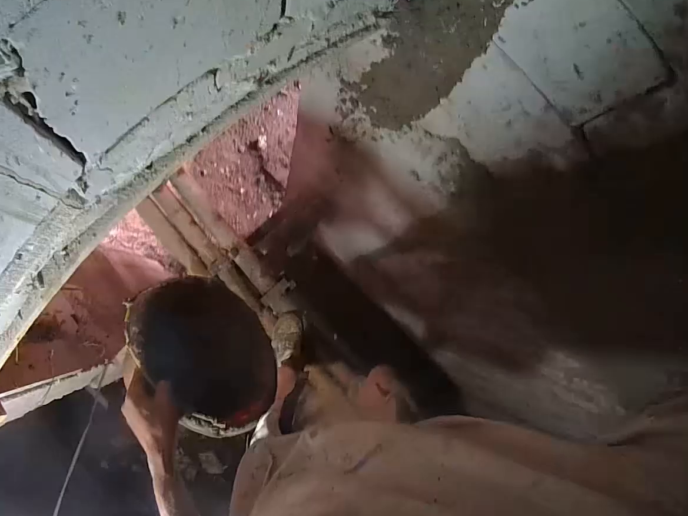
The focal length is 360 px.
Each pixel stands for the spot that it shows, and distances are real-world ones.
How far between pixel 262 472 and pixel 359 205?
1.01 metres

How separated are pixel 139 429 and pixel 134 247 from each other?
2617mm

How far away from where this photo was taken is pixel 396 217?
45.28 inches

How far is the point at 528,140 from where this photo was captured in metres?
0.52

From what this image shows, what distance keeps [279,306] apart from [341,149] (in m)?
0.65

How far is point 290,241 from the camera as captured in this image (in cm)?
171.5

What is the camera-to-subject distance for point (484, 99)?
1.709ft

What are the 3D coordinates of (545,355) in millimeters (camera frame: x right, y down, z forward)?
(657, 318, 1018)

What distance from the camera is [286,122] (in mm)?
2874

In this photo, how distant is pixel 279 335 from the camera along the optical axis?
1338mm

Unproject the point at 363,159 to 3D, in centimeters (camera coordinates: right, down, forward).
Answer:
(5.5, -27.8, 99.8)

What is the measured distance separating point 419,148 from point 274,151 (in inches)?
91.84

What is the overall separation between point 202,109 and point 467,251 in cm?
78.8

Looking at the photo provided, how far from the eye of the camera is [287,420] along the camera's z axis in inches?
19.55

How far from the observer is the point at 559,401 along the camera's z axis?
1.18 meters

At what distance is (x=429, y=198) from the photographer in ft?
2.89

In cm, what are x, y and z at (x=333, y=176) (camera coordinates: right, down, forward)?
(-3.8, -29.2, 128.4)
